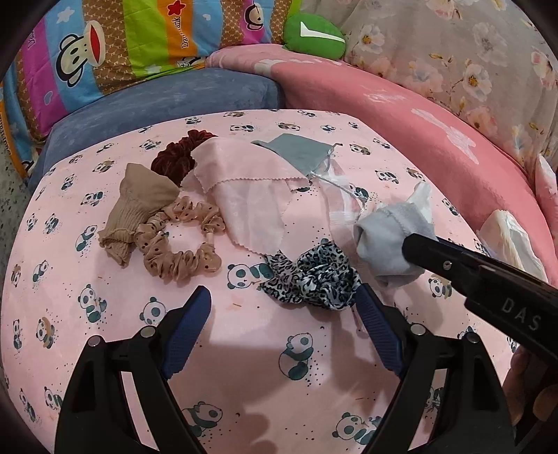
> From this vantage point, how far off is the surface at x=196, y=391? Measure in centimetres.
9.5 cm
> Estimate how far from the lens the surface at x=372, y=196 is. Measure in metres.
0.232 m
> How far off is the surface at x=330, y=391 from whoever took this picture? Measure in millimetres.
106 mm
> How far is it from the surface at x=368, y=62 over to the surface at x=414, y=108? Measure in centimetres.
64.6 cm
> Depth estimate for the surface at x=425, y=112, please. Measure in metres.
0.466 m
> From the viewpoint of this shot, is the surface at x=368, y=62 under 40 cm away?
no
